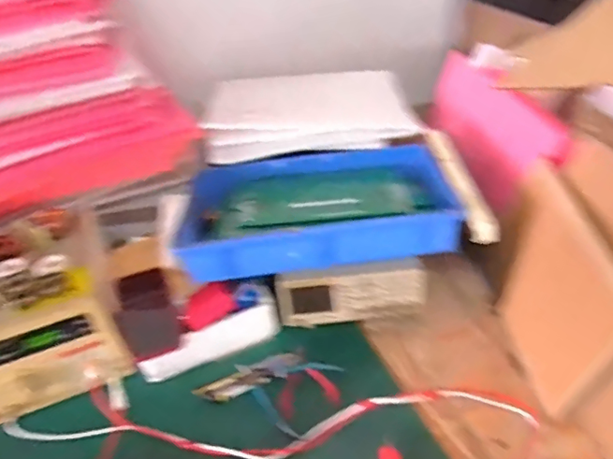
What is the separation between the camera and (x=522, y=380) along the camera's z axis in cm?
75.9

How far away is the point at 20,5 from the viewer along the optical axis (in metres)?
0.712

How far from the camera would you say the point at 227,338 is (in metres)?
0.829

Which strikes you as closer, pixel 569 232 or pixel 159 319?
pixel 569 232

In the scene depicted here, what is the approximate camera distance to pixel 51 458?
739 mm

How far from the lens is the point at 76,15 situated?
2.486ft

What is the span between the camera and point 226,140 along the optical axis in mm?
949

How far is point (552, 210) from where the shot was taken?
0.722 metres

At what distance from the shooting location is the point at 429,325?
31.16 inches

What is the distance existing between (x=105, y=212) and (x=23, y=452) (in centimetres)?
41.1

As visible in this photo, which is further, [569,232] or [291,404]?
[291,404]

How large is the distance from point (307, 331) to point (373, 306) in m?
0.117

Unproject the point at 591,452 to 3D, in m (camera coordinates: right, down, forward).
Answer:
(0.369, 0.290, 0.649)

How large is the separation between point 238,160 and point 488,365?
1.782 feet

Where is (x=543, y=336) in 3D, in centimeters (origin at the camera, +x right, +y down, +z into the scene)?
(33.5, 15.1, 72.2)

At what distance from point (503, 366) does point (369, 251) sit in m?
0.268

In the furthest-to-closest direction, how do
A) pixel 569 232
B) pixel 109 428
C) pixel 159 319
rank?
pixel 159 319
pixel 109 428
pixel 569 232

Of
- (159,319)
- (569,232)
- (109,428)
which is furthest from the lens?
(159,319)

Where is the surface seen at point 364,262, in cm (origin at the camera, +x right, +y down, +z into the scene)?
(8.8, 5.0, 79.0)

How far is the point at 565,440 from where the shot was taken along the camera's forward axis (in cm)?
65.9

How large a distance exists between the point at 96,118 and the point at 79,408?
445 mm

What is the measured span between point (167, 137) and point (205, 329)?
0.349 m

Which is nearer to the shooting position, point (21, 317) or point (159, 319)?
point (21, 317)
